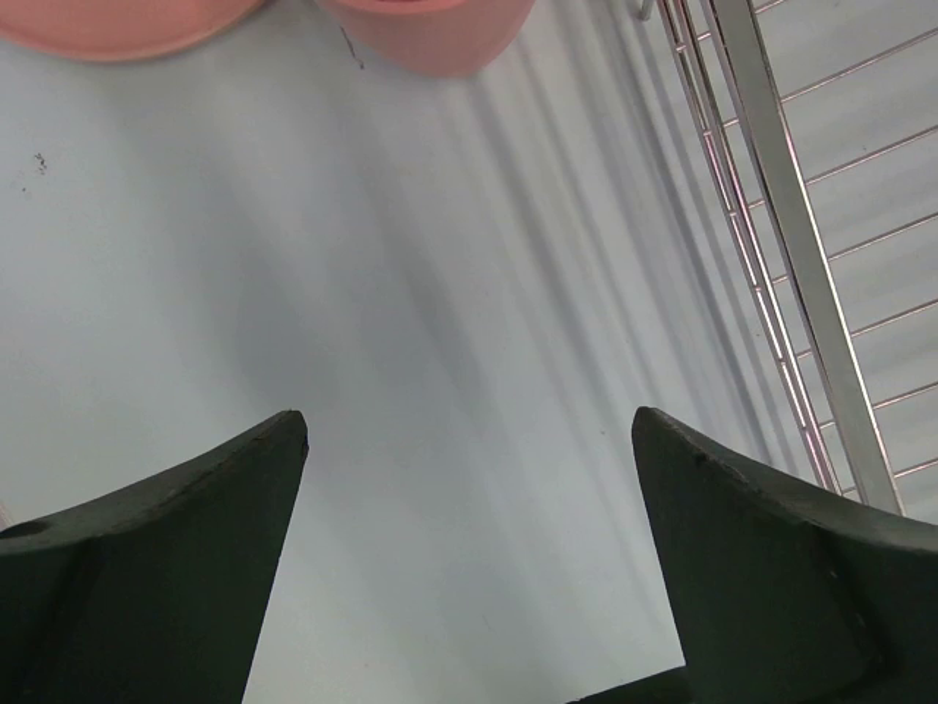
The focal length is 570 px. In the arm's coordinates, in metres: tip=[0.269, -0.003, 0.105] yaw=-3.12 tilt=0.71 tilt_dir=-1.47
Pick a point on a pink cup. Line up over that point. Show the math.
Pink cup: pixel (437, 37)
Where the gripper would land: (485, 357)
Error right in the picture ≈ -0.009 m
Error up in the picture ≈ 0.102 m
Picture right, in the arm's axes = (cos(yaw), sin(yaw)) = (cos(-3.12), sin(-3.12)) = (-1.000, -0.022)
Picture up, in the arm's axes = (-sin(yaw), cos(yaw)) = (0.022, -1.000)
Move = error right × picture right + error up × picture up = -0.009 × (-1.000, -0.022) + 0.102 × (0.022, -1.000) = (0.011, -0.102) m
Goal = tip + move = (0.269, -0.003) + (0.011, -0.102) = (0.280, -0.105) m
Length of the move = √(0.011² + (-0.102)²) = 0.103 m
Already lined up (within 0.02 m)? 0.103 ≥ 0.02, so no
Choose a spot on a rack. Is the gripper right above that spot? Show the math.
Rack: pixel (777, 198)
Where the gripper would land: (485, 357)
Error right in the picture ≈ 0.072 m
Error up in the picture ≈ 0.055 m
Picture right, in the arm's axes = (cos(yaw), sin(yaw)) = (cos(-3.12), sin(-3.12)) = (-1.000, -0.022)
Picture up, in the arm's axes = (-sin(yaw), cos(yaw)) = (0.022, -1.000)
Move = error right × picture right + error up × picture up = 0.072 × (-1.000, -0.022) + 0.055 × (0.022, -1.000) = (-0.071, -0.057) m
Goal = tip + move = (0.269, -0.003) + (-0.071, -0.057) = (0.198, -0.060) m
Length of the move = √((-0.071)² + (-0.057)²) = 0.091 m
Lined up (within 0.02 m)? 0.091 ≥ 0.02, so no
